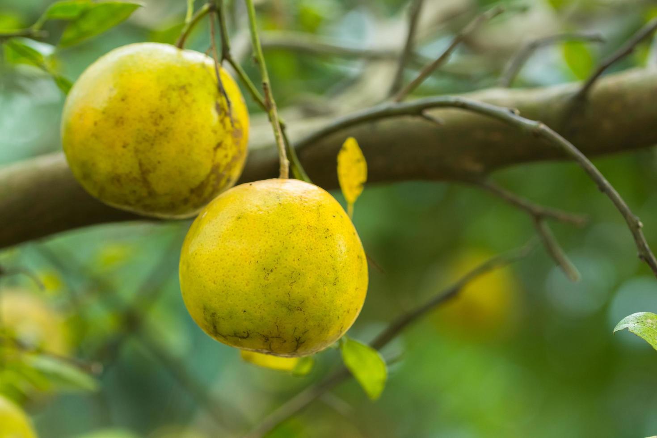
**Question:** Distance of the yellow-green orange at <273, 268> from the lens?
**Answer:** 37.2 cm

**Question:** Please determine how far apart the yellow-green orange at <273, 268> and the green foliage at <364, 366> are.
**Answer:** 9.5 cm

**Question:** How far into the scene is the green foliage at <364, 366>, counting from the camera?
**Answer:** 44.7 cm

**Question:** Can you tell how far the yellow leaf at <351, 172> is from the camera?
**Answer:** 43.0 cm

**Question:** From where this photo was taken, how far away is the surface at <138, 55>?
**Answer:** 41.8 cm

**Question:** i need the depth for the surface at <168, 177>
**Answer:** 41.5 cm

